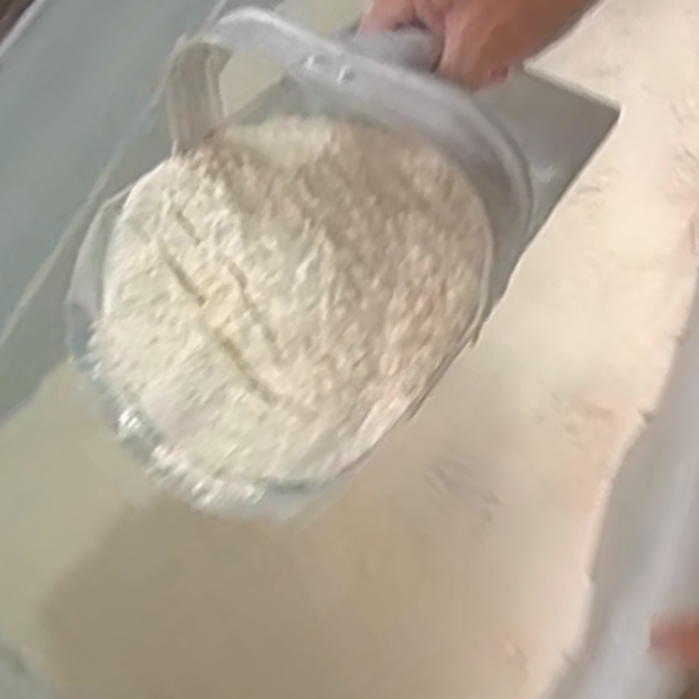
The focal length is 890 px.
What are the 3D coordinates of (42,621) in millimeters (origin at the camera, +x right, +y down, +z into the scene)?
(-234, 204, 709)

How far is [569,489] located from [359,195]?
51.8 centimetres

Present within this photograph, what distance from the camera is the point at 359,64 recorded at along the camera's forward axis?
0.331 metres

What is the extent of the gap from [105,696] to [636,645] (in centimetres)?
40.7

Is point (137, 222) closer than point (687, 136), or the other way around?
point (137, 222)

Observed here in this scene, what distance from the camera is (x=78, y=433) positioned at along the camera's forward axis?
82.0 centimetres

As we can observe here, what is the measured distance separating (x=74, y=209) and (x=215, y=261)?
0.467 meters

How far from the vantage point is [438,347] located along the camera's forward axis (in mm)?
364

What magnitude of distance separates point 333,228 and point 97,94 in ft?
1.573

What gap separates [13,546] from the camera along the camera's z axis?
74.5 cm

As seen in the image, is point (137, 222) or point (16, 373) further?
point (16, 373)

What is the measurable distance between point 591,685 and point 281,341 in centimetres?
36.8

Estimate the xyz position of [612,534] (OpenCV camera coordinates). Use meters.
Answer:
(0.211, 0.146, 0.723)

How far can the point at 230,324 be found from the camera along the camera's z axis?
374 mm

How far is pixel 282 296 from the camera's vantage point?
370 mm

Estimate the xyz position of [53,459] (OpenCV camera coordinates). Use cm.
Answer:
(-26.1, 9.4, 80.5)

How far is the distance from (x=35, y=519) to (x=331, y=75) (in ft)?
1.830

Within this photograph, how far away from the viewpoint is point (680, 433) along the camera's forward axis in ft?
2.100

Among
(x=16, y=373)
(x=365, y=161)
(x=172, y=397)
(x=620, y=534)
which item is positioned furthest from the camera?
(x=16, y=373)

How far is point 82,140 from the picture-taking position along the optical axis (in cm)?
78.2

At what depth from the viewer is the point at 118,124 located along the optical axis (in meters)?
0.812

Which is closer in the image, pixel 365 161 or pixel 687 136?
pixel 365 161

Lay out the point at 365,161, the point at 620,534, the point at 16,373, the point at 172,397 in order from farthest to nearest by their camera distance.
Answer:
the point at 16,373
the point at 620,534
the point at 365,161
the point at 172,397
